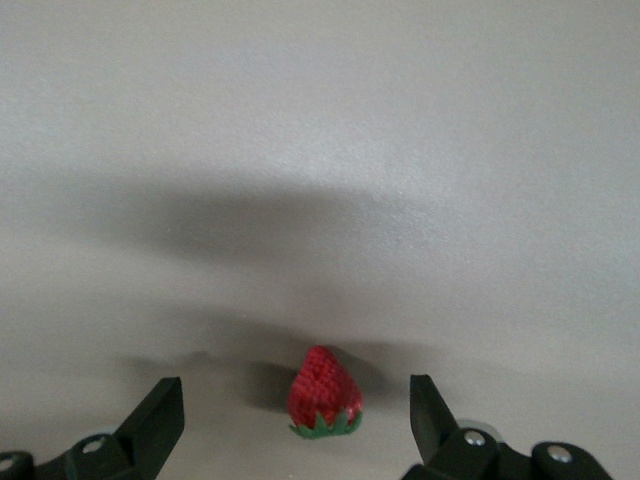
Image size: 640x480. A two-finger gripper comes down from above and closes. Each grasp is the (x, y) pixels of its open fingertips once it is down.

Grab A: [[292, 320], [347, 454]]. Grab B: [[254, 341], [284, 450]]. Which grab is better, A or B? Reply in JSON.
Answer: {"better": "A", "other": "slips"}

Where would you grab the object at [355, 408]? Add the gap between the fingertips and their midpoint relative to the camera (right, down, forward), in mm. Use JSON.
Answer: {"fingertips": [[262, 390], [385, 381]], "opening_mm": 53, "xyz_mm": [1, 62, 165]}

